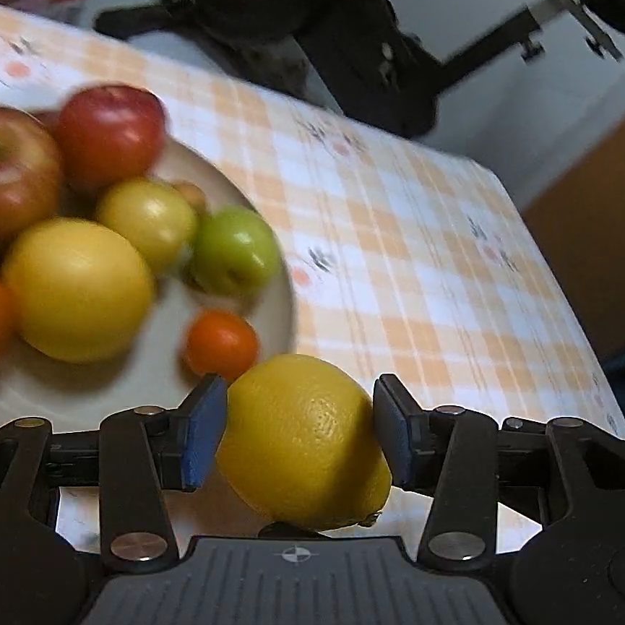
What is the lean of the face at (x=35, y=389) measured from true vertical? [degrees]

89

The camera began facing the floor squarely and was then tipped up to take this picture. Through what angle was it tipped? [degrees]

48

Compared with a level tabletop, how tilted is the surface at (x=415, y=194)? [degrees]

0

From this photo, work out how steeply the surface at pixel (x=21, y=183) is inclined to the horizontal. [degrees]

32

